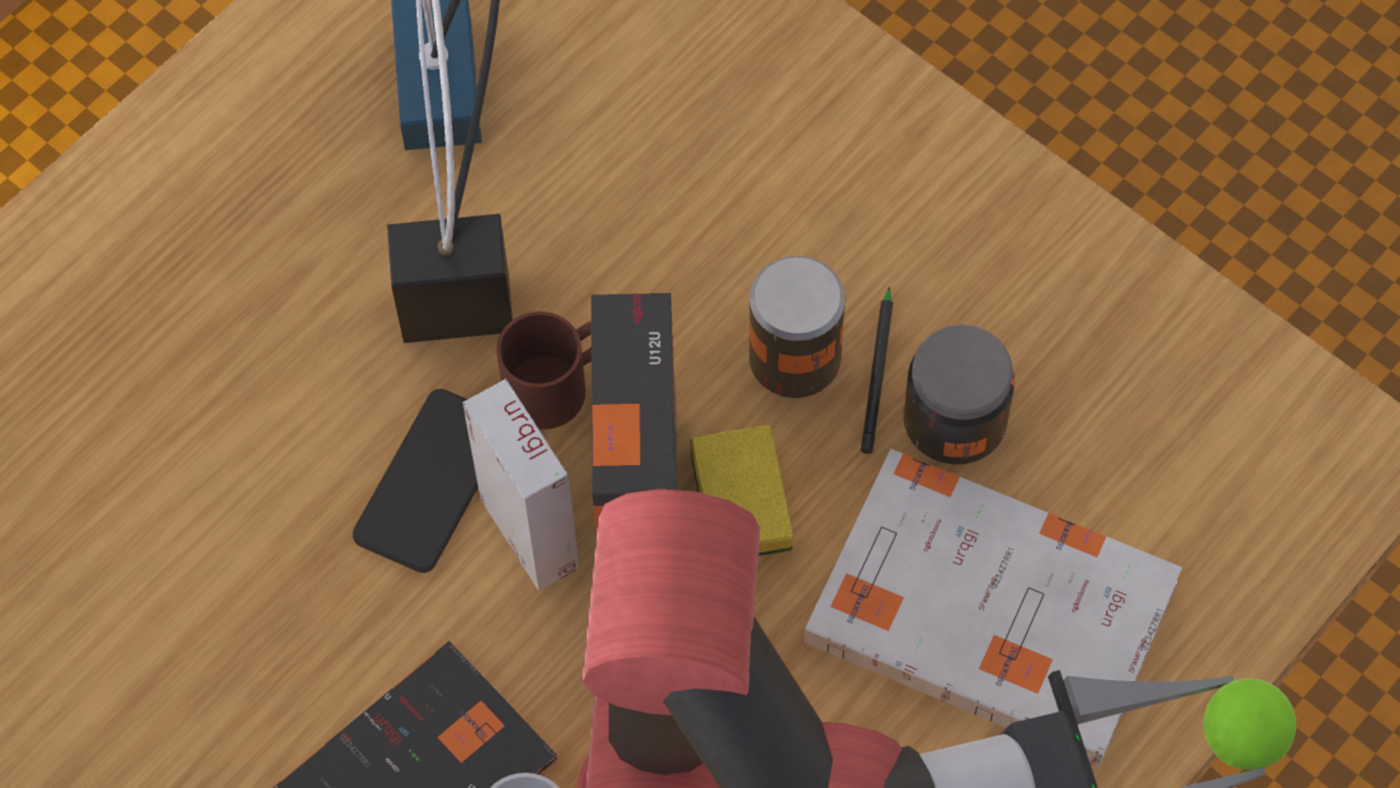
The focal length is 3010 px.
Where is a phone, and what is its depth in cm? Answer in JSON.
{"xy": [422, 488], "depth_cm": 236.6}
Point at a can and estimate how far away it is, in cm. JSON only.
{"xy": [796, 326], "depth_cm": 231.0}
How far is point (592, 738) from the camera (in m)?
2.117
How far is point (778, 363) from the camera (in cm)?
235.2
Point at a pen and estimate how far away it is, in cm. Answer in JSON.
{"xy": [877, 374], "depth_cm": 240.3}
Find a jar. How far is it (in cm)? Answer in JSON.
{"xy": [958, 394], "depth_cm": 230.1}
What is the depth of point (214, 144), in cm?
251.5
